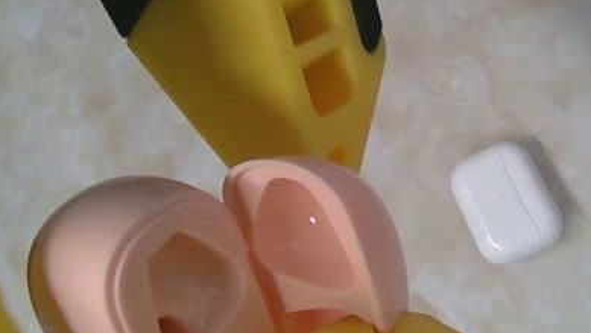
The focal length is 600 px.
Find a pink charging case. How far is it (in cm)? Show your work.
Pixel: (164, 285)
Opposite edges: (45, 330), (388, 215)
Size in the image = sqrt((388 - 45)^2 + (330 - 215)^2) = 362 px
Physical size: about 4.8 cm
Distance = focal length * physical size / size in the image = 600 * 4.8 / 362 = 8.0 cm
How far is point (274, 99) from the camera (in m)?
0.101
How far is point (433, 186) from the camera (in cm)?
33.2
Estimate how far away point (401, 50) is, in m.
0.368
